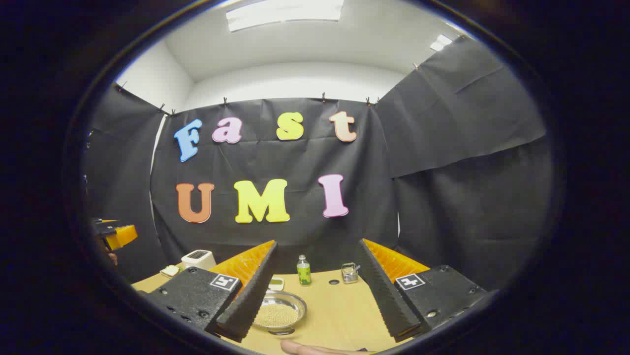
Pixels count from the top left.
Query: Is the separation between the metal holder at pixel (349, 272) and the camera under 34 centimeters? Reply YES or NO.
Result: NO
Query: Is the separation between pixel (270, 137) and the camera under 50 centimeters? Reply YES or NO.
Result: NO
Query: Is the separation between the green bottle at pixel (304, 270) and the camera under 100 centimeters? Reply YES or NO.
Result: YES
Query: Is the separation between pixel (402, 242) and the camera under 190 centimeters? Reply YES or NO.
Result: YES
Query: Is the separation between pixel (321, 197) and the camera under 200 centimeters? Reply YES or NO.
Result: YES
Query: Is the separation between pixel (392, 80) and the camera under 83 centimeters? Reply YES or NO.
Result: NO
